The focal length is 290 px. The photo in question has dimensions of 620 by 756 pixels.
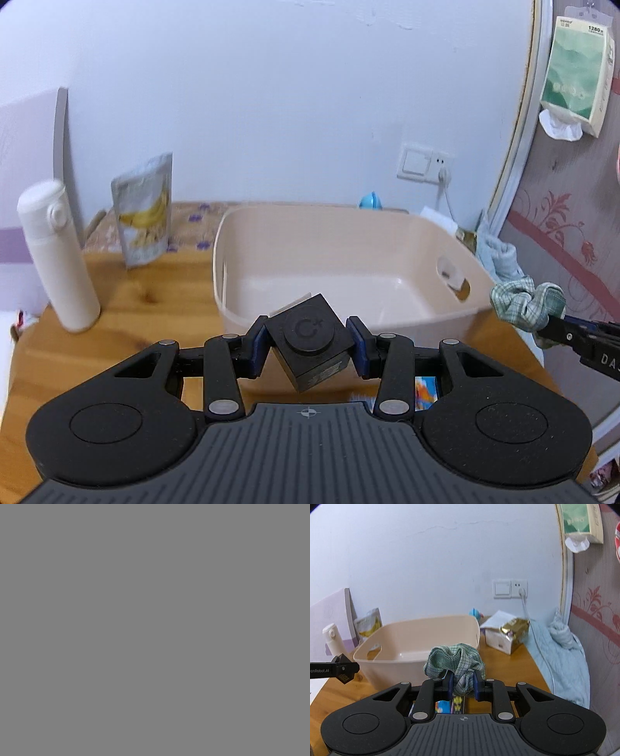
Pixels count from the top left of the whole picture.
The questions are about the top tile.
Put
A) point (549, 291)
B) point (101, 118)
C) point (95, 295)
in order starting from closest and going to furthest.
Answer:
point (549, 291) → point (95, 295) → point (101, 118)

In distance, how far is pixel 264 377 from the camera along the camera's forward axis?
24.2cm

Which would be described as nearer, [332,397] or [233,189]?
[332,397]

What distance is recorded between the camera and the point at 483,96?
597 millimetres

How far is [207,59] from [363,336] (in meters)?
0.577

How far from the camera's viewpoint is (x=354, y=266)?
43.7 centimetres

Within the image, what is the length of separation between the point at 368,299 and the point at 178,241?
333mm

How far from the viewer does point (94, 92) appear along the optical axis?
1.337 feet

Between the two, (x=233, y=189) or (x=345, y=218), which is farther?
(x=233, y=189)

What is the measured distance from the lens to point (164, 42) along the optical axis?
0.400 metres

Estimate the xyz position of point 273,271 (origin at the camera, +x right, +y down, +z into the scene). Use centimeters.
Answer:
(-5.0, 2.4, 41.0)

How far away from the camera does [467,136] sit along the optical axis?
0.661 meters

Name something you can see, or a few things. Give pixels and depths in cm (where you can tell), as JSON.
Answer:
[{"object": "beige plastic bin", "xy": [349, 271], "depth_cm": 44.0}, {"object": "banana snack pouch", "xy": [143, 220], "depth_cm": 37.7}, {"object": "small black cube", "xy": [311, 342], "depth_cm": 11.6}, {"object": "white bottle", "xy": [59, 263]}]

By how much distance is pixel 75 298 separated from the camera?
0.256 meters

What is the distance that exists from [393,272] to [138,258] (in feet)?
1.335

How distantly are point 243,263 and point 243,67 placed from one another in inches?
15.44

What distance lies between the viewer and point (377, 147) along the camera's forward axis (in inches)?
25.01

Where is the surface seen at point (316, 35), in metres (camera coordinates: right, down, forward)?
(0.015, -0.442, 0.464)
